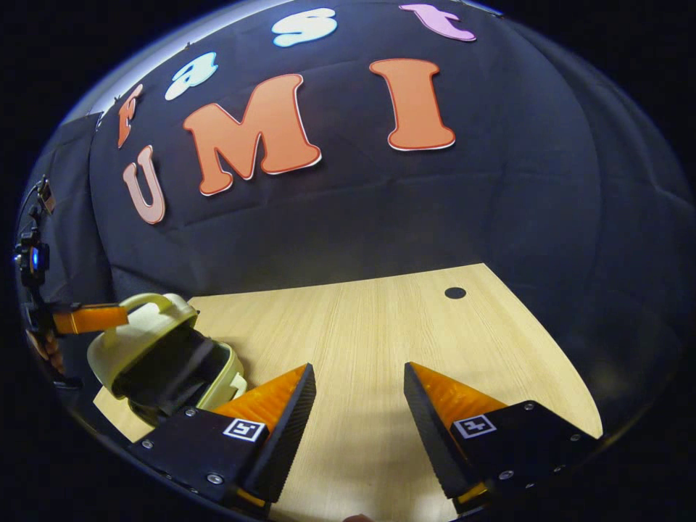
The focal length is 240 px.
Looking through the camera, the light wooden table located at (395,326) is about 17.9 inches away.
The depth of pixel (296,364) is 15.8 inches.
Of pixel (293,225) and pixel (299,132), the camera is closer to pixel (299,132).
Between pixel (402,412) and pixel (528,243), the greater distance from the camera belongs to pixel (528,243).
Ranking pixel (464,426) and pixel (323,151) by depth, the farther comes out as pixel (323,151).
